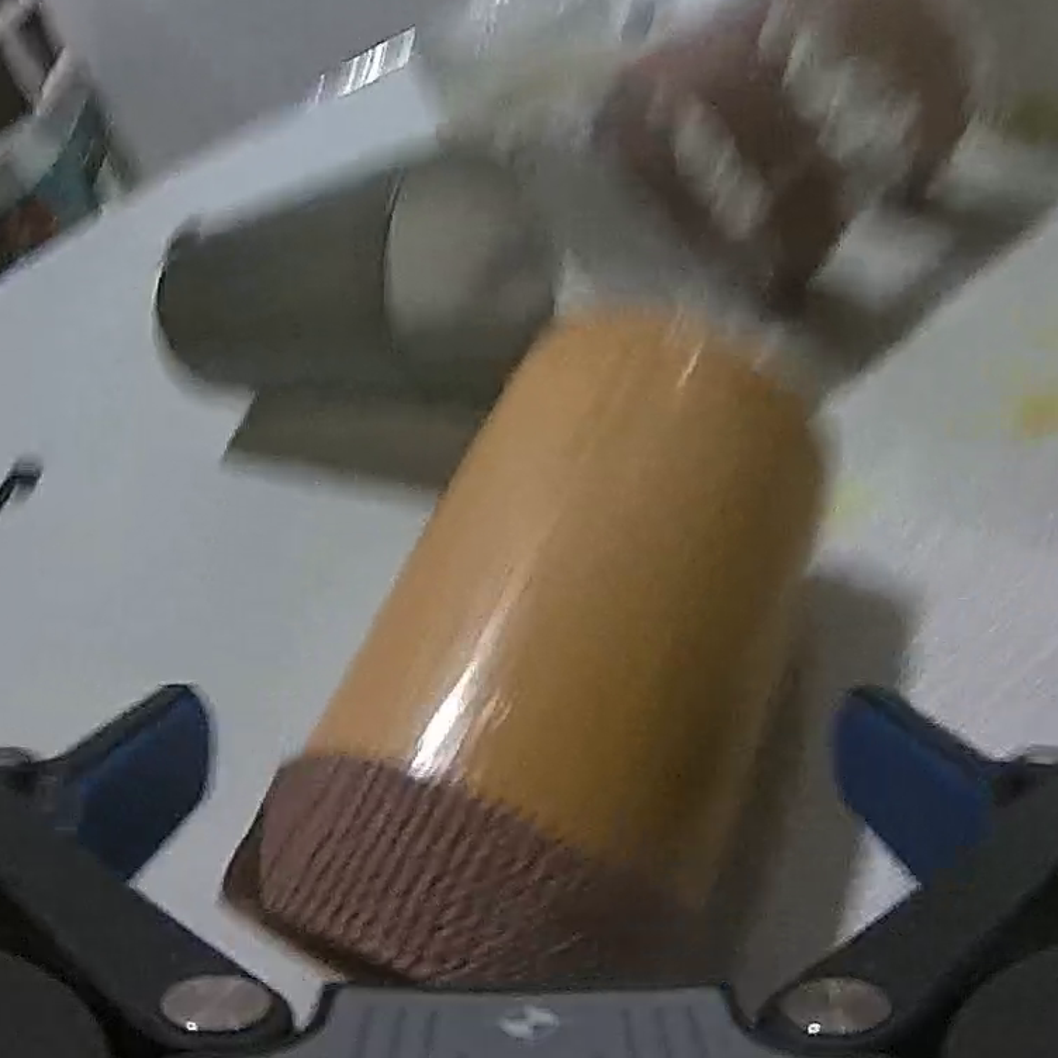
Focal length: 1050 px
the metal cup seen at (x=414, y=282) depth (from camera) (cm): 25.3
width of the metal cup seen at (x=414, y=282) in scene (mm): 58
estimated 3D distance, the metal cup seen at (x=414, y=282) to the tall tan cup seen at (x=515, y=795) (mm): 151
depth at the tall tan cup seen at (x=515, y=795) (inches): 5.2
